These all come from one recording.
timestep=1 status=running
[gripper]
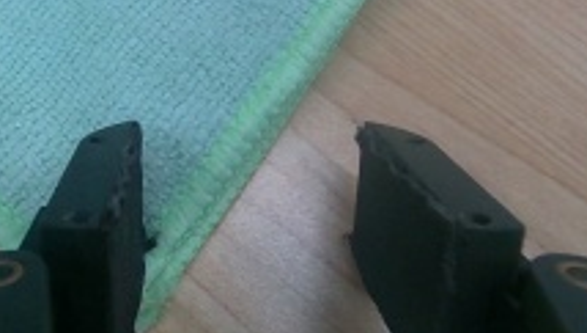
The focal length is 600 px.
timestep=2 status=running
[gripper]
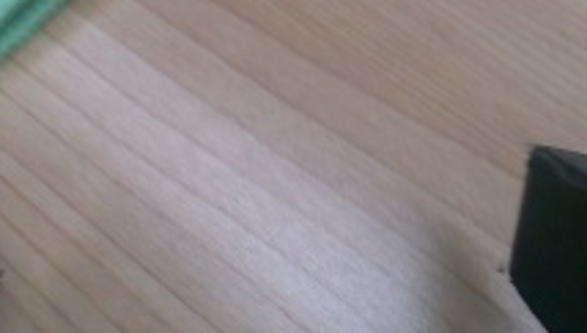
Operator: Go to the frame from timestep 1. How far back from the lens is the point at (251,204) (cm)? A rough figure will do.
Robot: 11 centimetres
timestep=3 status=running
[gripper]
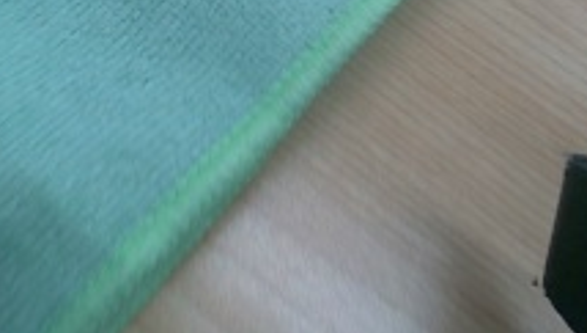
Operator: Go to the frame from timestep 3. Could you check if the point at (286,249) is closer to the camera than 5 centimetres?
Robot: No
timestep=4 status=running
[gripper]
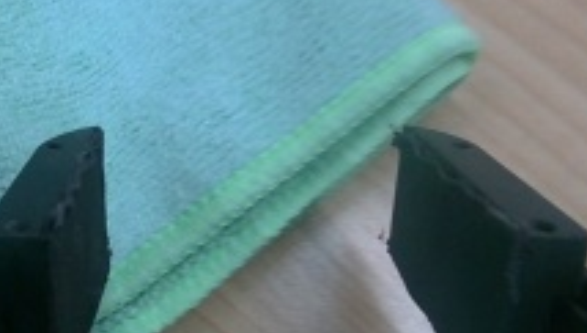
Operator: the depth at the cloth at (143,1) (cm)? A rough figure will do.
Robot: 13 centimetres
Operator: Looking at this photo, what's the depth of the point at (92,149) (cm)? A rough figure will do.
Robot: 8 centimetres
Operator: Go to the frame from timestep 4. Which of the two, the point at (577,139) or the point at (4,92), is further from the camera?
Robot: The point at (577,139)
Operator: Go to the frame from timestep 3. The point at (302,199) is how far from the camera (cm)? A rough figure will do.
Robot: 12 centimetres
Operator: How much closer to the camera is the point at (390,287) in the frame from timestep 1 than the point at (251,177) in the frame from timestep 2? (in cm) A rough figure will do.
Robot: 3 centimetres
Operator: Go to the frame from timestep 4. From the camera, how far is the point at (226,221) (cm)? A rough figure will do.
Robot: 10 centimetres
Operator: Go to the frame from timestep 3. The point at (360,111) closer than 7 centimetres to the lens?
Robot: No
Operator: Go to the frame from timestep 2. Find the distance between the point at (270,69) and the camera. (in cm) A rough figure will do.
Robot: 13 centimetres
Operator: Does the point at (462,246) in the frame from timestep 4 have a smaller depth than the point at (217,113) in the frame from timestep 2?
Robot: Yes
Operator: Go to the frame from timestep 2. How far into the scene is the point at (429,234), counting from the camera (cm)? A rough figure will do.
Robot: 12 centimetres
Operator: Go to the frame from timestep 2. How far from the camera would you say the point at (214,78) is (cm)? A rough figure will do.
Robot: 13 centimetres
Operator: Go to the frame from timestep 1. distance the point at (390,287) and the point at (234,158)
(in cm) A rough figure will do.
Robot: 4 centimetres
